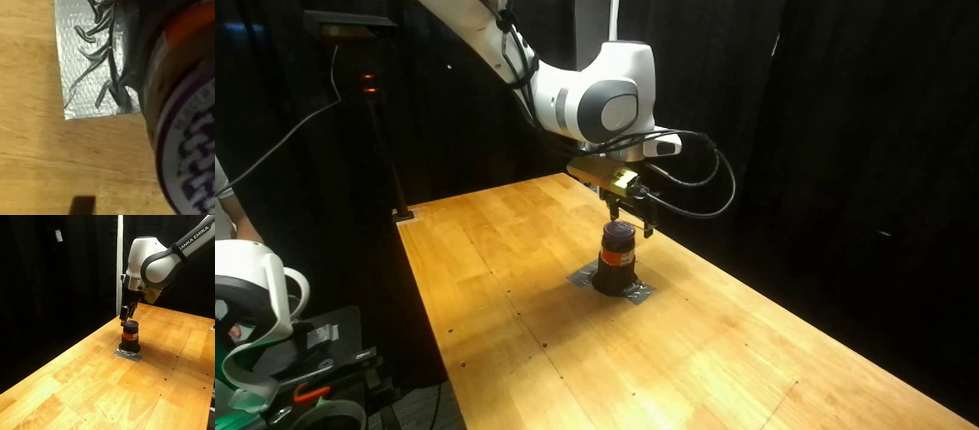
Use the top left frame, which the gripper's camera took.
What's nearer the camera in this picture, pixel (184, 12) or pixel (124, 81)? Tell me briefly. Pixel (184, 12) is nearer the lens.
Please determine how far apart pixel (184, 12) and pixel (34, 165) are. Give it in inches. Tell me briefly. Estimated: 6.1 inches.
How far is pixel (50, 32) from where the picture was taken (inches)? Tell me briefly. It's 10.6 inches away.
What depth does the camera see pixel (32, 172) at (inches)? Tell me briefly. About 12.0 inches from the camera.
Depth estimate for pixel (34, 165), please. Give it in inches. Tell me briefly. 11.9 inches.
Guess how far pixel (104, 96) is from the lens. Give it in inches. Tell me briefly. Estimated at 11.0 inches.
